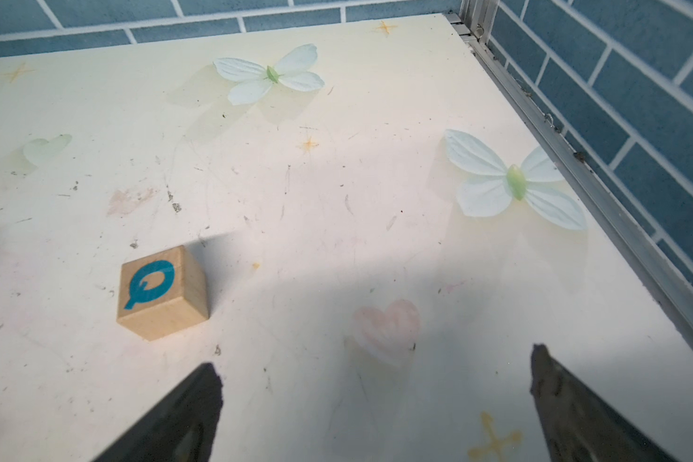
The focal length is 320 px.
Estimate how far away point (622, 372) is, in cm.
16.1
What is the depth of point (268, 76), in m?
0.315
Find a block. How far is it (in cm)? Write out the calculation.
Location: (164, 303)
Edge pixels: (147, 256), (172, 333)
Size in pixels = √((172 − 147)² + (333 − 256)²) = 81 px
Real size ≈ 3.9 cm
Distance from the camera = focal length × real size / size in pixels = 320 × 3.9 / 81 = 15.4 cm
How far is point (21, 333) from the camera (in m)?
0.169
